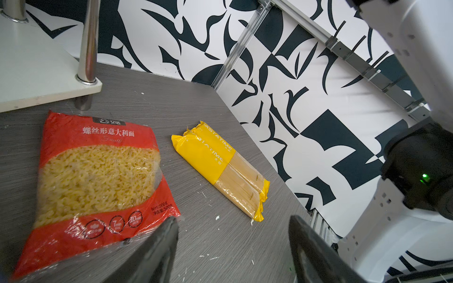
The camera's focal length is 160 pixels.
Prompt: Could you work out how far sideways the hand must move to line up with the red fusilli bag at <95, 181>? [inches] Reply in plain English.
Response: Taken left-right from the claw, the red fusilli bag at <95, 181> is located 7.8 inches to the left.

Prompt: What is the depth gap between the gripper fingertips and the red fusilli bag at <95, 181>, along the approach direction only? [inches] Reply in plain English.
Response: Depth-wise, along the approach, the red fusilli bag at <95, 181> lies in front of the fingers by 4.6 inches.

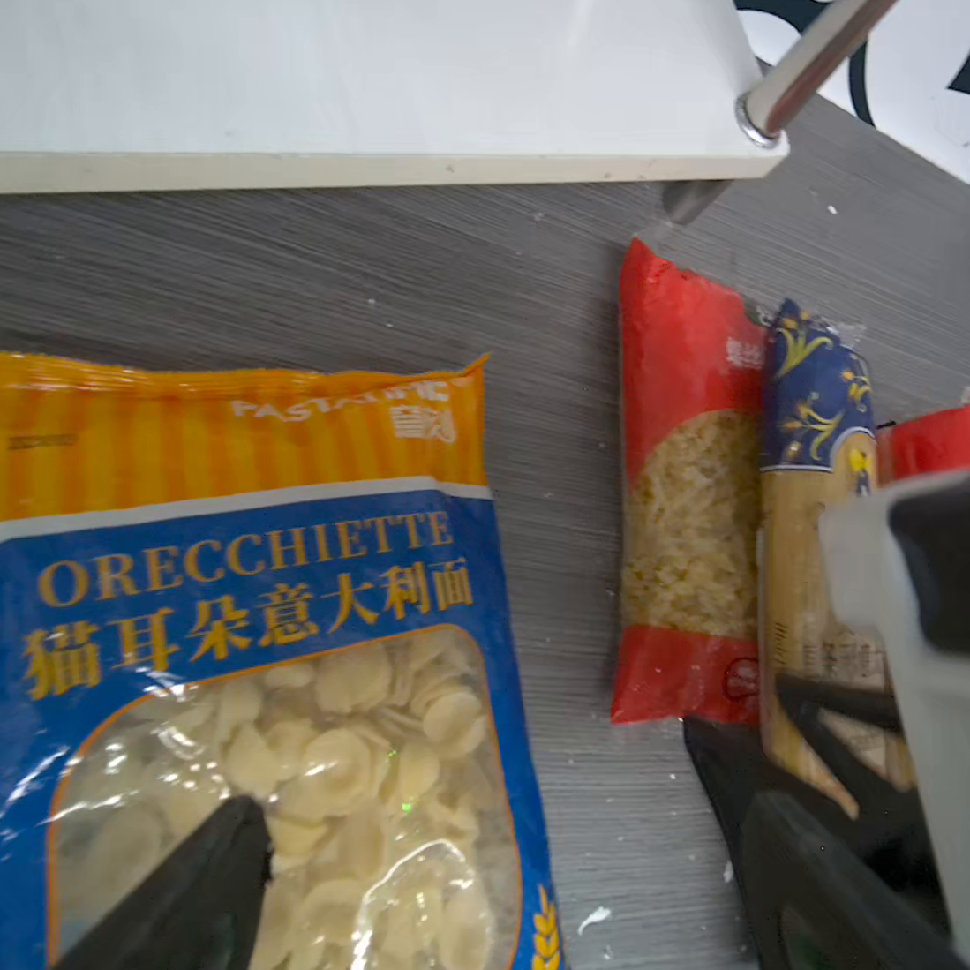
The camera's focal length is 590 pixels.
Prompt: Could you work out how far sideways the hand must move to line up with the blue-and-orange plastic orecchiette bag at <228, 556>? [inches] Reply in plain English.
Response: Taken left-right from the claw, the blue-and-orange plastic orecchiette bag at <228, 556> is located 3.0 inches to the left.

Prompt: What is the depth gap between the gripper fingertips and the blue-and-orange plastic orecchiette bag at <228, 556>, along the approach direction only? [inches] Reply in plain English.
Response: Depth-wise, along the approach, the blue-and-orange plastic orecchiette bag at <228, 556> lies in front of the fingers by 3.3 inches.

